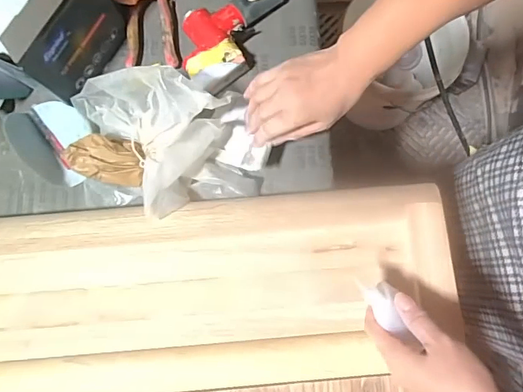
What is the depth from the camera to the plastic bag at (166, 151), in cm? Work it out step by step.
Edge pixels: (65, 150), (270, 149)
Physical size parallel to the image plane ≈ 23.0 cm
Size in the image = √((270 - 65)² + (150 - 149)²) = 205 px
Focal length ≈ 420 px
Depth = focal length · physical size / size in the image = 420 · 23.0 / 205 = 47.1 cm
